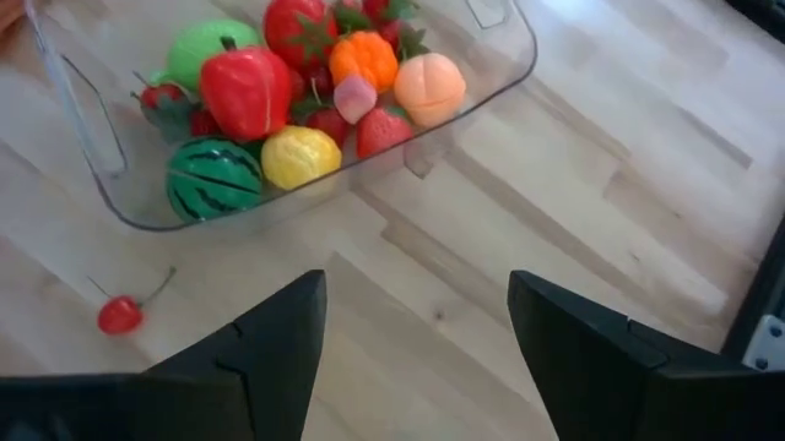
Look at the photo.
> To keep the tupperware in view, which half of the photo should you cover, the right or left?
right
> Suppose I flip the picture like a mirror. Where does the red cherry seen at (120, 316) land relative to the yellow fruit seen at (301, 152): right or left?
right
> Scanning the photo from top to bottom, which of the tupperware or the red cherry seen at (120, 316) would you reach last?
the red cherry
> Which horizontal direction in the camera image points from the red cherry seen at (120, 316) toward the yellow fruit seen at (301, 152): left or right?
right
